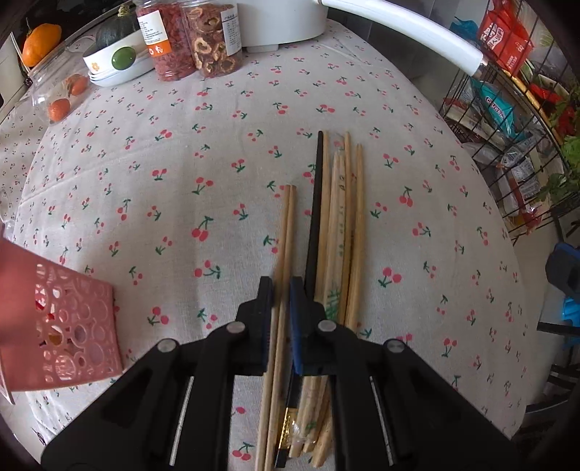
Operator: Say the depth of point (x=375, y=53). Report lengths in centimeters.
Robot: 23.6
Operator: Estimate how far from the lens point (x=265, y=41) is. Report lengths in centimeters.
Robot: 20.4
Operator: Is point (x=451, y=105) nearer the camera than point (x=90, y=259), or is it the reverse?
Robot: point (x=90, y=259)
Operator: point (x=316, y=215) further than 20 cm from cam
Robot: No
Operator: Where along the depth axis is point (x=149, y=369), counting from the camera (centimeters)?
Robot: 5.3
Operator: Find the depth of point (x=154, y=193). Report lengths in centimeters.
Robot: 14.9
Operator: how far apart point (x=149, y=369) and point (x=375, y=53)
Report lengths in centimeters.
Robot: 40.4
